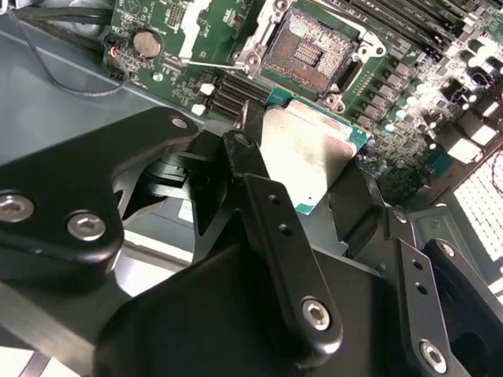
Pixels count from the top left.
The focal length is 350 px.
(1) To push the green motherboard at (394, 41) off the nearer of the photo's left and right edges, which side of it do I poke, left or right?
Options: left | right
Solution: left
(2) Suppose a fan blew on the green motherboard at (394, 41) from the side that faces the centre of the picture. Which way would it get pushed, right or left?
Options: left | right
Solution: right
